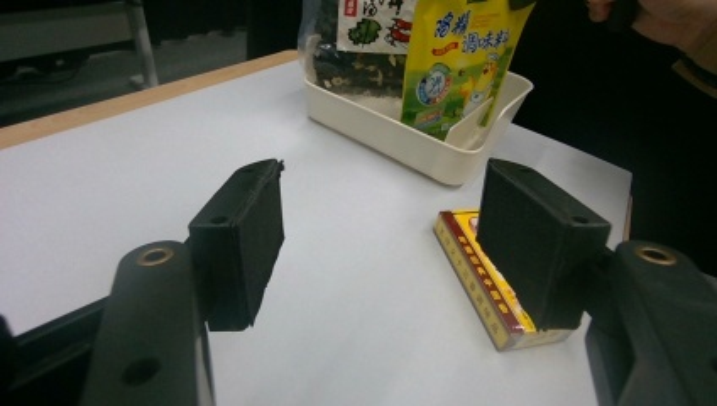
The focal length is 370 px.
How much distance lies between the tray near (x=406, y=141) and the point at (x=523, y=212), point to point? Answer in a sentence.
Between the tray near (x=406, y=141) and the point at (x=523, y=212), the distance is 300 mm.

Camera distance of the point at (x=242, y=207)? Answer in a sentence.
Relative to the camera, the point at (x=242, y=207) sits at a depth of 82 mm.

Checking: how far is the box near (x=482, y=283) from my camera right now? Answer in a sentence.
The box near (x=482, y=283) lies at roughly 267 mm from the camera.

